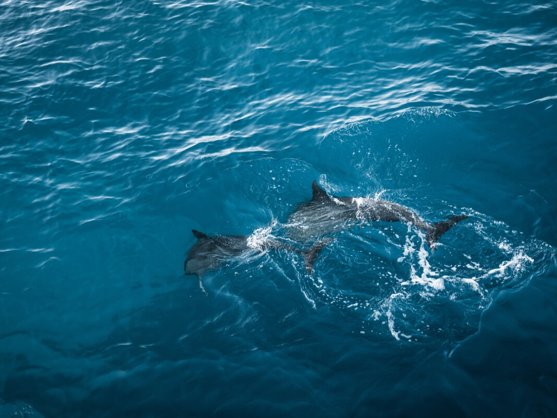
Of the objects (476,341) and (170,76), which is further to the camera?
(170,76)

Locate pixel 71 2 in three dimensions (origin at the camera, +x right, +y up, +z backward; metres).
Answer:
(-8.88, 8.85, -16.57)

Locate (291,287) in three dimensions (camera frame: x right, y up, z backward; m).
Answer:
(0.28, -1.67, -8.21)

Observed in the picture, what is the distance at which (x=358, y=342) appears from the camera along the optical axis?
23.7ft

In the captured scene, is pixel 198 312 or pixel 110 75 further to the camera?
pixel 110 75

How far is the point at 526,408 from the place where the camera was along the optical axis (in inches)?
243

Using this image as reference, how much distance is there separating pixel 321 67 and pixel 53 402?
12.1 m

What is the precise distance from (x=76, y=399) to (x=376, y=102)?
35.7 feet

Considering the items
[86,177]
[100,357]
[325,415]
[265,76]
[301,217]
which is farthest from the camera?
[265,76]

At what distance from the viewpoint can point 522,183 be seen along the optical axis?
9513 millimetres

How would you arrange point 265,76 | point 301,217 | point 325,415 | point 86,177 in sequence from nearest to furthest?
point 325,415 < point 301,217 < point 86,177 < point 265,76

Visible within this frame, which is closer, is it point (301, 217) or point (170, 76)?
point (301, 217)

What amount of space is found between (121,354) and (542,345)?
787 cm

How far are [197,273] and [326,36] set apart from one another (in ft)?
33.7

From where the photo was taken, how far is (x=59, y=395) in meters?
7.32

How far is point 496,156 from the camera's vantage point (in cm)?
1025

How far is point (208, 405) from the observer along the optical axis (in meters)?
6.82

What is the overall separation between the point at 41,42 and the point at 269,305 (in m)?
14.2

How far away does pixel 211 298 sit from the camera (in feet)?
27.3

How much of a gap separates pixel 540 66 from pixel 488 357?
10.1m

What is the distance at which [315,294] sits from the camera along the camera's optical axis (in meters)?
8.02

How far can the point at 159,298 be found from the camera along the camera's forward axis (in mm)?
8590

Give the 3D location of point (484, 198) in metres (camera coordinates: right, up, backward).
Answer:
(4.91, 0.26, -9.29)
